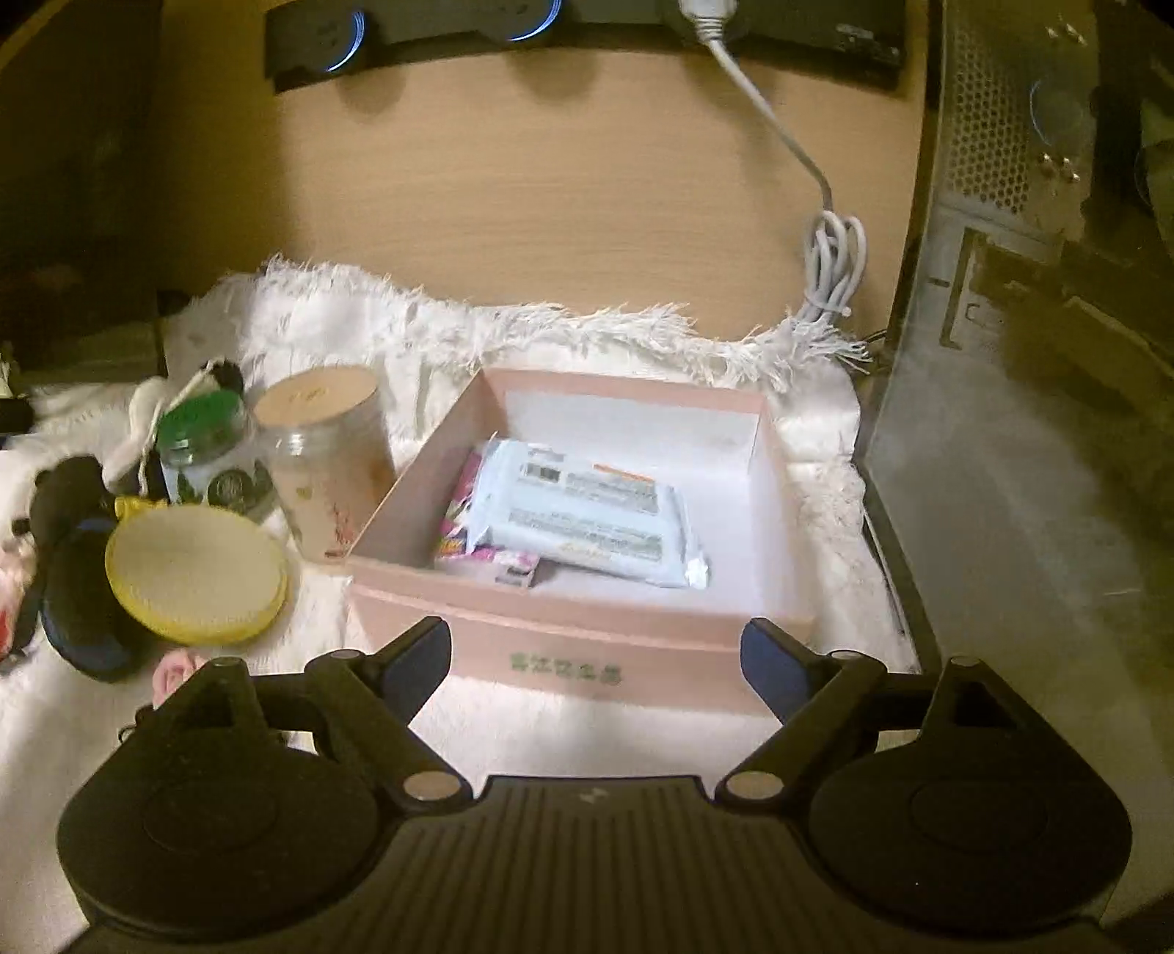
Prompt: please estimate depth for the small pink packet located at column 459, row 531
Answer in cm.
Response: Around 28.9 centimeters

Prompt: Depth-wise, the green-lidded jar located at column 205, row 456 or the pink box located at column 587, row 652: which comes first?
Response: The pink box

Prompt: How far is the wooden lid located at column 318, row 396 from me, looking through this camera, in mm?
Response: Around 261 millimeters

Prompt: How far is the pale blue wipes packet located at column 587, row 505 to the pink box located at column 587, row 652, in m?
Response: Around 0.105 meters

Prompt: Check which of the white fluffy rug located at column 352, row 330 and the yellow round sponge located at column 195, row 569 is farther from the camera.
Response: The white fluffy rug

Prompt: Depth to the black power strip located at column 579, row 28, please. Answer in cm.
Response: Around 27.1 centimeters

